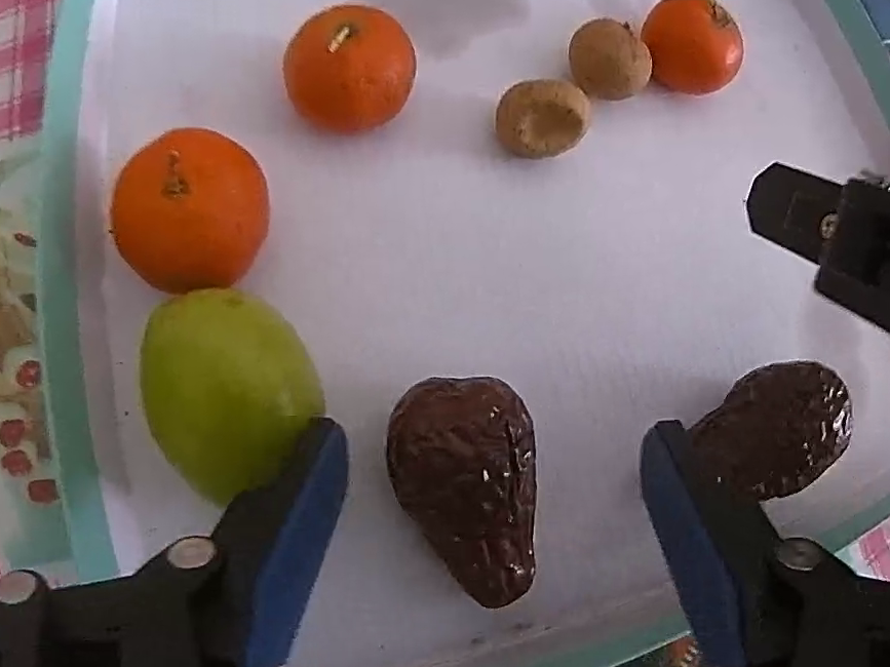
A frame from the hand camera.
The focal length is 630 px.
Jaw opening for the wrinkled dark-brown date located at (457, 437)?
About 1.2 inches

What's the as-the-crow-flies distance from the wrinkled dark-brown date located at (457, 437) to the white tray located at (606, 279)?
About 2.9 inches

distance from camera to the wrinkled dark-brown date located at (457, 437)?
About 5.2 inches

